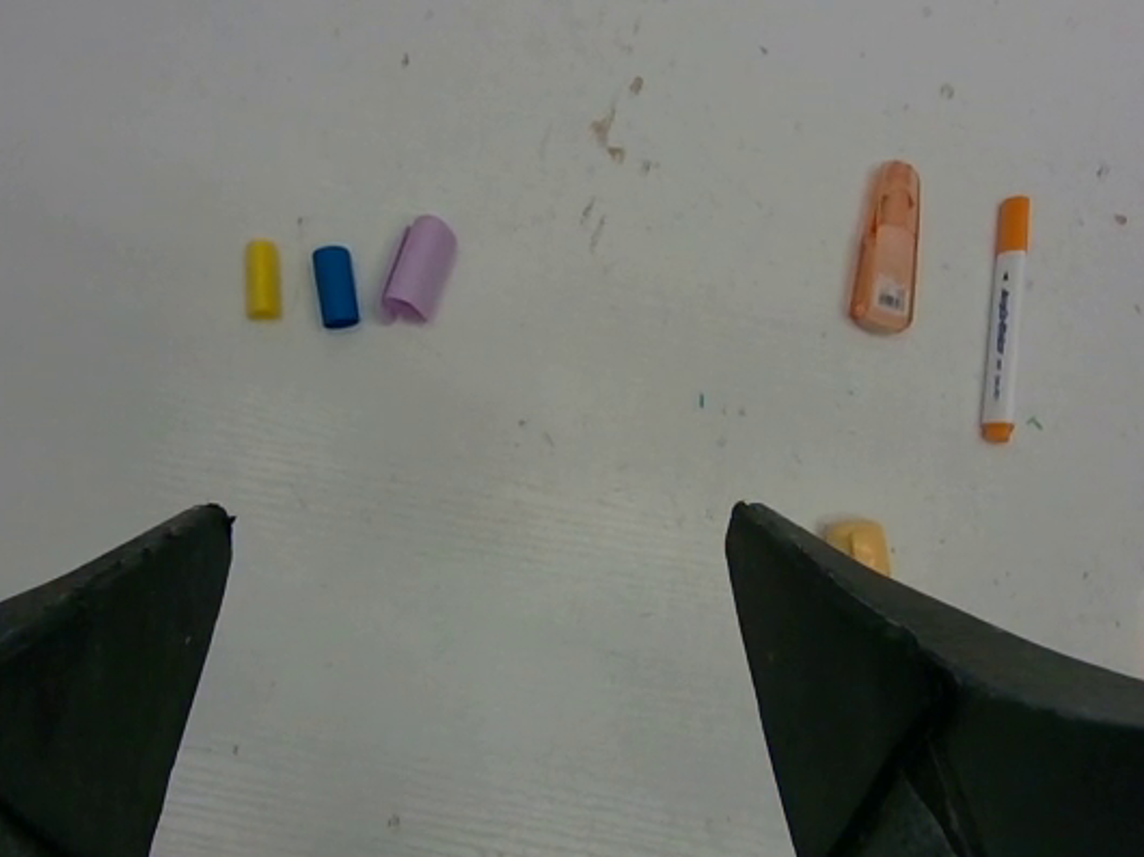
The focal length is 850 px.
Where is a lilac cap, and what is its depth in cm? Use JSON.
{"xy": [424, 262], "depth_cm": 33.4}
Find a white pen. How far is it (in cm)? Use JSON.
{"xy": [1013, 219], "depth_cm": 39.9}
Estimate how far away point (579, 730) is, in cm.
31.7
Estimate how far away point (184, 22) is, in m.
0.362
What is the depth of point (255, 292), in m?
0.332
